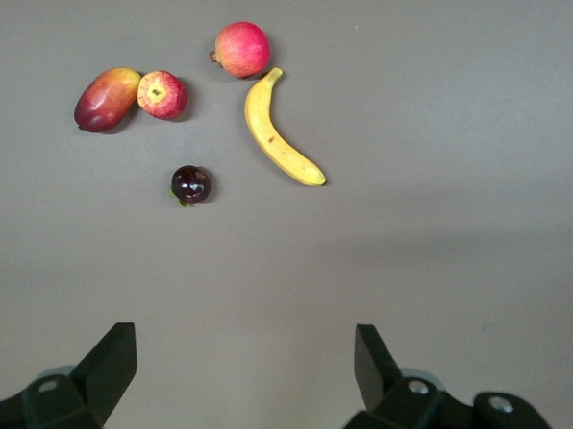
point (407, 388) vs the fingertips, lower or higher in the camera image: lower
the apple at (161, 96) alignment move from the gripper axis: 143mm left, then 182mm up
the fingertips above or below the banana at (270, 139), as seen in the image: below
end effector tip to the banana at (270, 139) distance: 424mm
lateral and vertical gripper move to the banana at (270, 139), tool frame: 13mm right, then 122mm up
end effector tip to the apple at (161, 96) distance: 450mm
